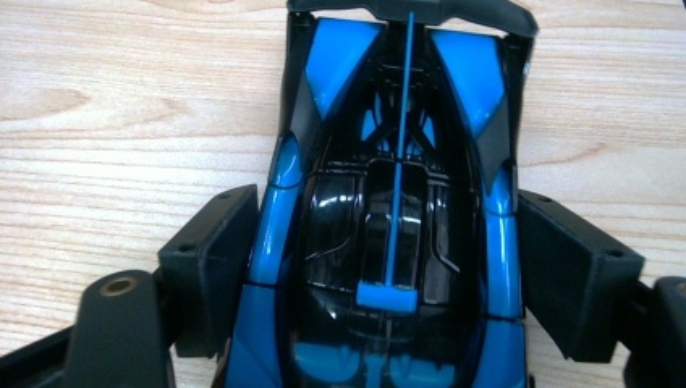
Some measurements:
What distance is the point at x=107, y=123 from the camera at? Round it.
Approx. 0.12 metres.
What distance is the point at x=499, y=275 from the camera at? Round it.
Approx. 0.07 metres.
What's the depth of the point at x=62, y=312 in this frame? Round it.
Approx. 0.10 metres.
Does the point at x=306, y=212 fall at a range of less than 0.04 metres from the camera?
No.
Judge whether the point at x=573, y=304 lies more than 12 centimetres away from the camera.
No.
